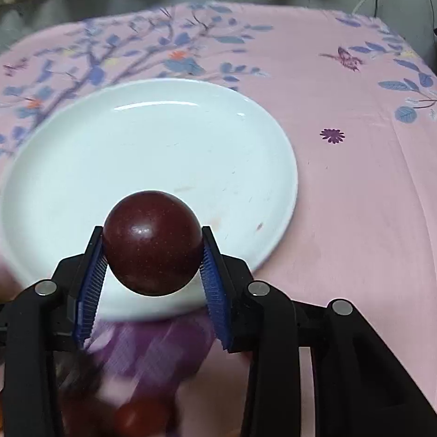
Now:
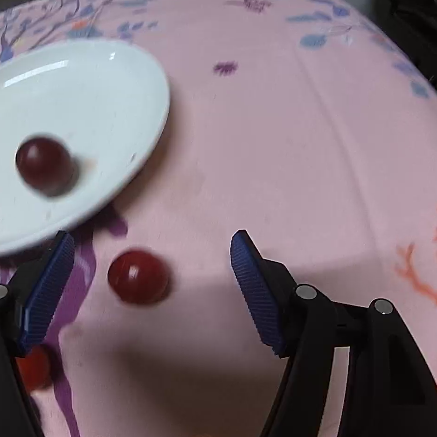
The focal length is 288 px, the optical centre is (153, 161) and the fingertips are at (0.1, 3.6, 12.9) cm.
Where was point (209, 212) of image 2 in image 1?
[324, 284]
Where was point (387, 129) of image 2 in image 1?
out of view
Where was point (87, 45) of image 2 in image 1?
[196, 85]
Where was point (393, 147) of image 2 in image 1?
out of view
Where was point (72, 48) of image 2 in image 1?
[179, 86]
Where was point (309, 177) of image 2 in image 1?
[400, 258]
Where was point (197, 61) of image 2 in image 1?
[305, 123]
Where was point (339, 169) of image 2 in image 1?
[422, 251]
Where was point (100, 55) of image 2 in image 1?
[212, 101]
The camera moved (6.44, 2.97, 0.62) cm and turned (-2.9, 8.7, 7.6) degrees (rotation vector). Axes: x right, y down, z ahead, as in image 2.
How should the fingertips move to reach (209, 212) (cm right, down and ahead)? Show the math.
Same point in image 1: (324, 284)
Lens distortion: too large to triangulate
Depth: about 16.9 cm
Right of the camera = (x - centre x) * depth / focal length = (209 - 153) * 16.9 / 288 = 3.3 cm
Down from the camera = (y - centre y) * depth / focal length = (212 - 161) * 16.9 / 288 = 3.0 cm
From the fingertips = (right, down, depth) - fingertips = (3.3, 3.0, 16.9) - (0.1, 3.6, 12.9) = (3.2, -0.6, 4.0) cm
If I closed now, would that point be between the fingertips? no
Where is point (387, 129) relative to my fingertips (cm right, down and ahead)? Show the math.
Same point in image 1: out of view, so can't triangulate
Depth: about 17.1 cm
Right of the camera: about 18.6 cm
Down from the camera: about -2.5 cm
From the fingertips = (right, down, depth) - fingertips = (18.6, -2.5, 17.1) - (0.1, 3.6, 12.9) = (18.5, -6.1, 4.2) cm
If I closed now, would that point be between the fingertips? no
